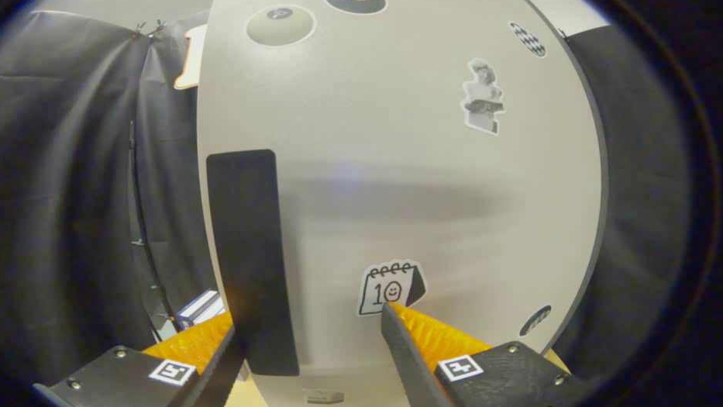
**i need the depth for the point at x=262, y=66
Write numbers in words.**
twelve centimetres

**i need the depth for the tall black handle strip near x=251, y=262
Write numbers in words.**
ten centimetres

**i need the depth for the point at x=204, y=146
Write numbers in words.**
twelve centimetres

